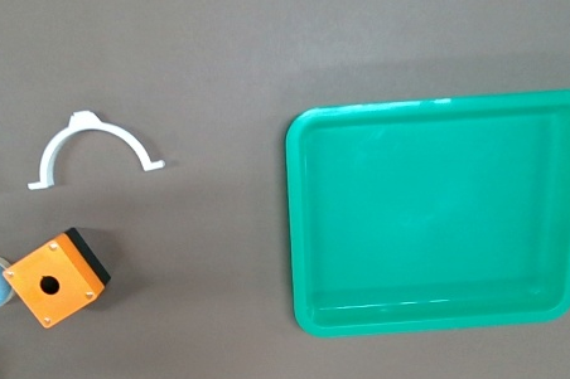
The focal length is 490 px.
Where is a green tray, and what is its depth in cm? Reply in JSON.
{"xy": [440, 208], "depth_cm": 56.4}
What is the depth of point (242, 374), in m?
0.63
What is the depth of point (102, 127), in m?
0.53
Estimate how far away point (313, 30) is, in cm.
51.1
